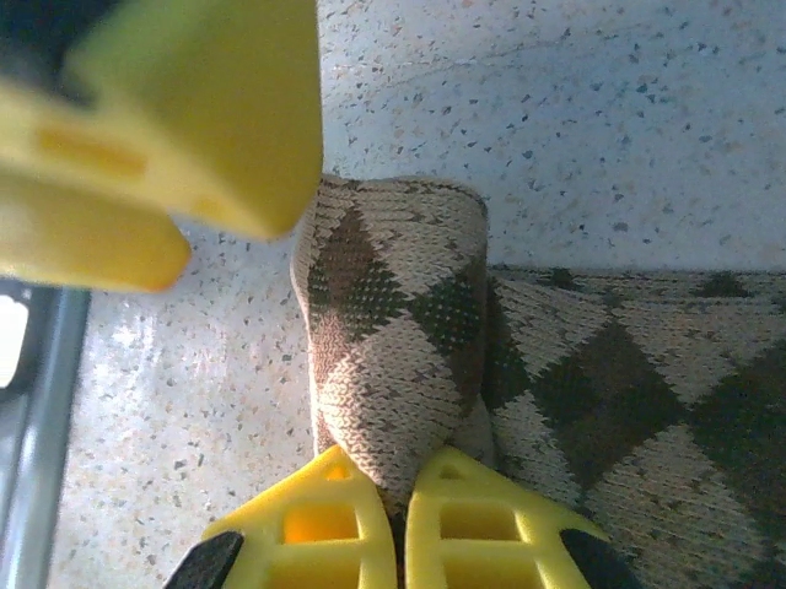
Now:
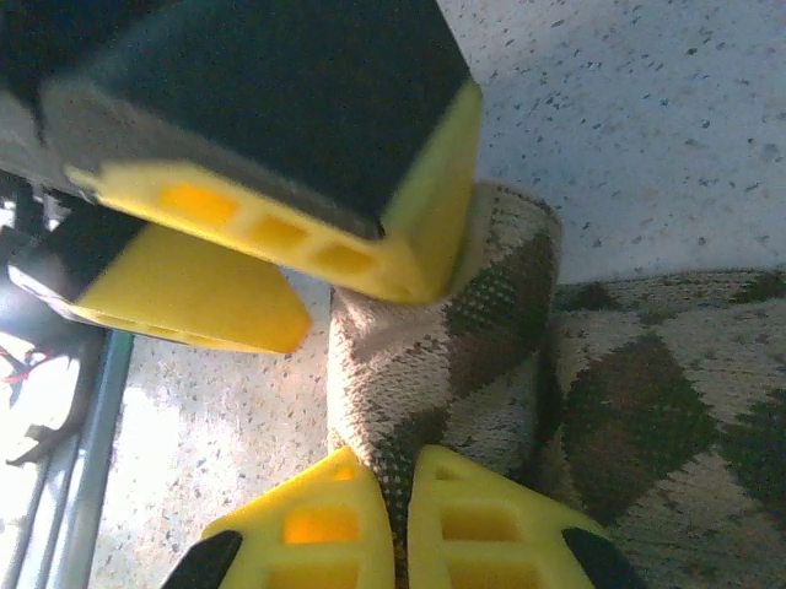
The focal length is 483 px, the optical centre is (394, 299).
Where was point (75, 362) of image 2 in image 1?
[21, 306]
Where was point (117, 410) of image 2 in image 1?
[74, 376]
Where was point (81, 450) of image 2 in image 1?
[32, 416]
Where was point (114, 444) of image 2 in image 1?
[73, 416]
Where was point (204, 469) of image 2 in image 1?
[185, 472]
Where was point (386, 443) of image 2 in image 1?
moved
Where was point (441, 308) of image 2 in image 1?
moved
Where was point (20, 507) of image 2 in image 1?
out of view
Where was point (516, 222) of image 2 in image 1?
moved
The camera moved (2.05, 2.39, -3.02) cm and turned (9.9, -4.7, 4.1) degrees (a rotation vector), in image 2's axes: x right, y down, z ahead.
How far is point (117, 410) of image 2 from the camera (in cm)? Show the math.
Same point in image 1: (74, 376)
Lens distortion: small
Without the rotation = (74, 376) rotated by (-9.9, 4.7, -4.1) degrees = (124, 480)
Shift in y = 480 - 410 = 70 px
Pixels from centre = 480 - 299 = 181 px
Depth = (focal length * move down - pixels from centre * move ahead) / shift = (483 * 2.39 - 181 * (-3.02)) / 70 = (1154.37 - (-546.62)) / 70 = 1700.99 / 70 = 24.3 cm
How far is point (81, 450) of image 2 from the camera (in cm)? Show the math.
Same point in image 1: (32, 416)
Lens distortion: small
Without the rotation = (32, 416) rotated by (-9.9, 4.7, -4.1) degrees = (83, 525)
Shift in y = 525 - 450 = 75 px
Pixels from centre = 525 - 299 = 226 px
Depth = (focal length * move down - pixels from centre * move ahead) / shift = (483 * 2.39 - 226 * (-3.02)) / 75 = (1154.37 - (-682.52)) / 75 = 1836.89 / 75 = 24.5 cm
